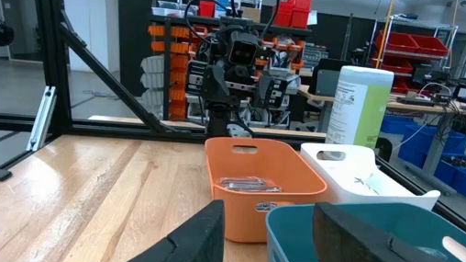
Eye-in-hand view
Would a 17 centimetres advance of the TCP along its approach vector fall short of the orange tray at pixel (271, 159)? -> Yes.
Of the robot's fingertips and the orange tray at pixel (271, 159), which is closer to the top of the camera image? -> The orange tray at pixel (271, 159).
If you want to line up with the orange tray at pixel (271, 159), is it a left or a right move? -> Right.
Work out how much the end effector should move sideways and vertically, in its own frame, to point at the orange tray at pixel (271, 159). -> Right 5.0 centimetres, down 13.3 centimetres.
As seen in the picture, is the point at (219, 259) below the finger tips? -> Yes.
